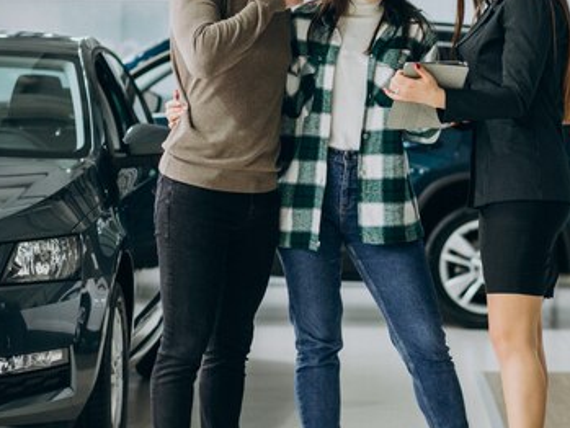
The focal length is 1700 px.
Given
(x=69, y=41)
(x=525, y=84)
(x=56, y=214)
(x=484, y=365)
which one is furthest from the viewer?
(x=484, y=365)

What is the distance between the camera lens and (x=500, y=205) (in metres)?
4.15

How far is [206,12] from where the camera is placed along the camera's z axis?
4.19 meters

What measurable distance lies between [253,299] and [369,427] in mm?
1798

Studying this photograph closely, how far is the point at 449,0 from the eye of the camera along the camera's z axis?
40.6ft

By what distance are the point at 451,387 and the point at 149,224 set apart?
5.52ft

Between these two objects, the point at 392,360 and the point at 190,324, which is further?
the point at 392,360

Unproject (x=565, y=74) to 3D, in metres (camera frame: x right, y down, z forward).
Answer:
(0.69, -0.35, 4.18)

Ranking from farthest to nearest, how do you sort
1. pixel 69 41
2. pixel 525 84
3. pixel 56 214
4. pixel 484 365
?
1. pixel 484 365
2. pixel 69 41
3. pixel 56 214
4. pixel 525 84

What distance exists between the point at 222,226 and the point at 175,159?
212 mm

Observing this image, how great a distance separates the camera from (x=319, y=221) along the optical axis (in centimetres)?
447

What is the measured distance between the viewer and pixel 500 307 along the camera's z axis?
4.16 metres

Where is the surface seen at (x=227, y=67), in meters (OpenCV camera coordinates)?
(-0.14, -0.36, 4.23)

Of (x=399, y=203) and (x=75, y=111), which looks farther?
(x=75, y=111)

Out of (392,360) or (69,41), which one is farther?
(392,360)

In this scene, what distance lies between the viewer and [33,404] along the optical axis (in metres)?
4.85

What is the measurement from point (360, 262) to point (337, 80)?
0.51 metres

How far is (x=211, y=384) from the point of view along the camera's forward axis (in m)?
4.60

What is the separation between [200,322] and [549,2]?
3.96ft

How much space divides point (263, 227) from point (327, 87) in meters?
0.40

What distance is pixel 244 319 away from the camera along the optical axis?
4.57 meters

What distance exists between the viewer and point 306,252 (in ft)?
14.8

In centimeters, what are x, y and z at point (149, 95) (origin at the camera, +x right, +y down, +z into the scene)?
(-72, -63, 906)
